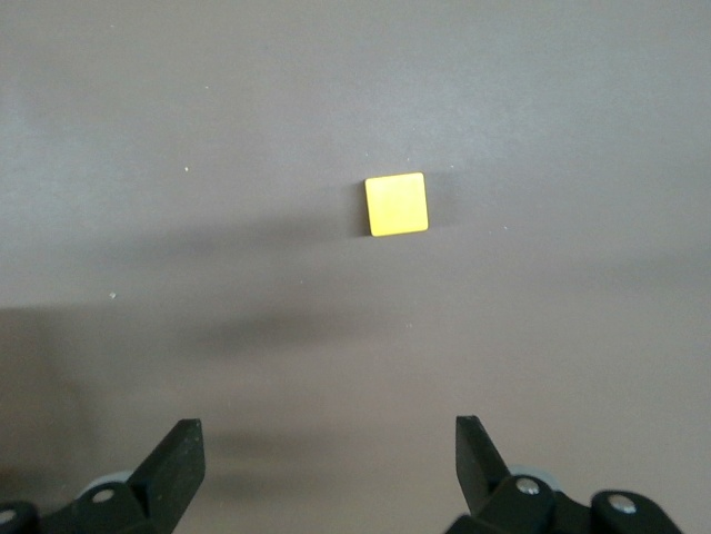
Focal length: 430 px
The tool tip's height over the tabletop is 27 cm.
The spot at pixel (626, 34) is 0 cm above the tabletop.
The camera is 42 cm above the tabletop.
